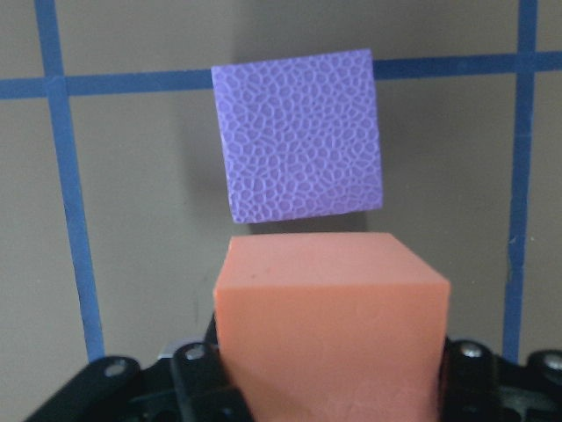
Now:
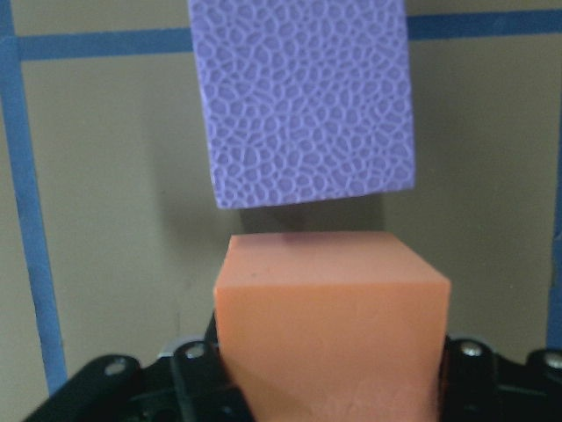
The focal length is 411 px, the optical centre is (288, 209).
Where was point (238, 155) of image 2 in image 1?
[249, 183]
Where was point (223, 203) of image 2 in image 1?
[237, 219]
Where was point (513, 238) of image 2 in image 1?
[474, 241]
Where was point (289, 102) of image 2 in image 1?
[287, 144]
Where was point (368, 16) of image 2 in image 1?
[346, 81]
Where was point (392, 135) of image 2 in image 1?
[365, 169]
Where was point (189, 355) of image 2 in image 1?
on the gripper
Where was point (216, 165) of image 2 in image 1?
[232, 191]
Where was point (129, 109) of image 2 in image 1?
[157, 135]
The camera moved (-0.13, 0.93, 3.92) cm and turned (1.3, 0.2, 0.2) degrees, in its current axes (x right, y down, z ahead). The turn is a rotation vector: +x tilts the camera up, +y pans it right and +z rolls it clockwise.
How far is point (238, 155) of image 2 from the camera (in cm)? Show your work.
Match in image 1: (249, 183)
Lens distortion: small
Corrected for the turn = (249, 183) rotated by (-1.3, -0.2, -0.2) degrees = (248, 192)
Shift in y = 192 − 155 = 37 px
Pixels from centre = 192 − 209 = -17 px
Depth = (focal length × move down − pixels from centre × move ahead) ÷ shift = (411 × 0.93 − (-17) × 3.92) ÷ 37 = (382.23 − (-66.64)) ÷ 37 = 448.87 ÷ 37 = 12.1 cm
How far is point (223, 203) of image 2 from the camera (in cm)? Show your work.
Match in image 1: (237, 219)
Lens distortion: small
Corrected for the turn = (237, 219) rotated by (-1.3, -0.2, -0.2) degrees = (236, 229)
Shift in y = 229 − 203 = 26 px
Pixels from centre = 229 − 209 = 20 px
Depth = (focal length × move down − pixels from centre × move ahead) ÷ shift = (411 × 0.93 − 20 × 3.92) ÷ 26 = (382.23 − 78.4) ÷ 26 = 303.83 ÷ 26 = 11.7 cm
